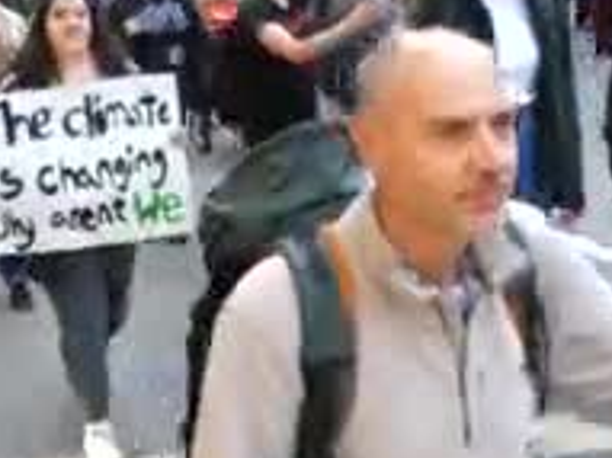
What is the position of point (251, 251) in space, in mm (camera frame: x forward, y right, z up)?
(2808, -81, -33)

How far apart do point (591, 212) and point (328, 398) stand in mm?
7459

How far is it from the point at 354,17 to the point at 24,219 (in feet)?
4.40

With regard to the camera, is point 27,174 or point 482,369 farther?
point 27,174

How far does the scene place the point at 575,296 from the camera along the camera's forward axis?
2.48 metres

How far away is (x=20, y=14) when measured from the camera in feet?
30.4

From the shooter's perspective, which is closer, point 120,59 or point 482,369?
point 482,369

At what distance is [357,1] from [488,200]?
14.9 ft

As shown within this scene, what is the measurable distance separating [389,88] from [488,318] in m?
0.32

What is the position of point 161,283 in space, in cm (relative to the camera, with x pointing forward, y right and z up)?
(882, -67, -25)

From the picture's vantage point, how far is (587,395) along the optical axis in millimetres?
2560

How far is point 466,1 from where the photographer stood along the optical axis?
5.65 metres

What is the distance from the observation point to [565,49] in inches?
231

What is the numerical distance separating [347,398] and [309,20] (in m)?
4.63

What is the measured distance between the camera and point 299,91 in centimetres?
694

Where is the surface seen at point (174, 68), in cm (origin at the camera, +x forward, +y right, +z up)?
(1090, -75, 92)

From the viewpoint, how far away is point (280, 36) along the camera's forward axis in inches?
259

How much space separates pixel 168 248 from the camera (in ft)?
31.5

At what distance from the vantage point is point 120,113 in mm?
6765

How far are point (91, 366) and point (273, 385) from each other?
13.4ft
